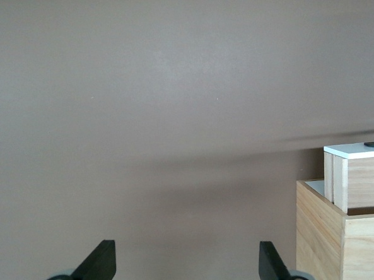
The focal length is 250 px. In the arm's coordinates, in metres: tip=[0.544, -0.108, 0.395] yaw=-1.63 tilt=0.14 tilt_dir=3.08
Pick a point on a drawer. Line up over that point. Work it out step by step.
Drawer: pixel (372, 177)
Where the gripper would land: (199, 141)
Gap right in the picture ~ 0.292 m
Gap up in the picture ~ -0.036 m
Picture right, in the arm's axes = (cos(yaw), sin(yaw)) = (cos(-1.63), sin(-1.63)) = (-0.059, -0.998)
Picture up, in the arm's axes = (-sin(yaw), cos(yaw)) = (0.998, -0.059)
Move = gap right * picture right + gap up * picture up = 0.292 * (-0.059, -0.998) + (-0.036) * (0.998, -0.059) = (-0.053, -0.289) m
Target = tip + move = (0.544, -0.108) + (-0.053, -0.289) = (0.491, -0.397) m
Distance to move = sqrt((-0.053)**2 + (-0.289)**2) = 0.294 m
Lined up to begin with (within 0.02 m)? 0.294 >= 0.02, so no
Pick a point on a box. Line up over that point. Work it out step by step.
Box: pixel (372, 252)
Where the gripper would land: (199, 141)
Gap right in the picture ~ 0.284 m
Gap up in the picture ~ -0.152 m
Picture right, in the arm's axes = (cos(yaw), sin(yaw)) = (cos(-1.63), sin(-1.63)) = (-0.059, -0.998)
Picture up, in the arm's axes = (-sin(yaw), cos(yaw)) = (0.998, -0.059)
Move = gap right * picture right + gap up * picture up = 0.284 * (-0.059, -0.998) + (-0.152) * (0.998, -0.059) = (-0.168, -0.274) m
Target = tip + move = (0.544, -0.108) + (-0.168, -0.274) = (0.376, -0.382) m
Distance to move = sqrt((-0.168)**2 + (-0.274)**2) = 0.321 m
Lined up to begin with (within 0.02 m)? 0.321 >= 0.02, so no
